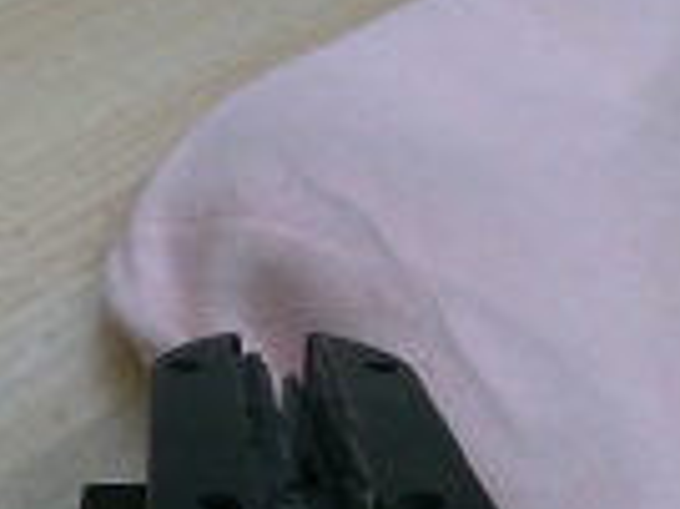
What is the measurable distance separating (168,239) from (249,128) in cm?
1.9

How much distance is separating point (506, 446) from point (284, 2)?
0.275ft

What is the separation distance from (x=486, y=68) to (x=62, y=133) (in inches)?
2.26

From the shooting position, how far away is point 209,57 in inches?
6.02

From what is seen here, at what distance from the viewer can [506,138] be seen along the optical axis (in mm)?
143

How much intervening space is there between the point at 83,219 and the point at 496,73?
0.059 meters

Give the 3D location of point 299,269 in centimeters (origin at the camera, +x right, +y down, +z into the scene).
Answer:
(-0.4, 0.2, 10.4)

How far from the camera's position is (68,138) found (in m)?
0.138

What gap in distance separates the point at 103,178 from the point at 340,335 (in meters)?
0.047

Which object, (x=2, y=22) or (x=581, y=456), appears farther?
(x=2, y=22)

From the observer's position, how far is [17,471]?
0.109 metres

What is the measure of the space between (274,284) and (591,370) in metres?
0.037

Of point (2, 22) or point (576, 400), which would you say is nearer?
point (576, 400)

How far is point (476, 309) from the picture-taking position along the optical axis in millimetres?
115

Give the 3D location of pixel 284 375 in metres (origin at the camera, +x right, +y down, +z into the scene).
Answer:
(-0.005, 0.011, 0.103)

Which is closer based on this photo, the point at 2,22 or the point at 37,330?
the point at 37,330

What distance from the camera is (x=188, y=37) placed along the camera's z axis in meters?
0.155

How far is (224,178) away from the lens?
0.373 feet

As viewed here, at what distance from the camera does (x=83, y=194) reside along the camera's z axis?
13.3 cm

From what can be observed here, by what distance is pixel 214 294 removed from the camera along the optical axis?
0.346 ft

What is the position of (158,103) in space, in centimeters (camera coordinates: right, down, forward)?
(-2.4, -2.0, 14.5)
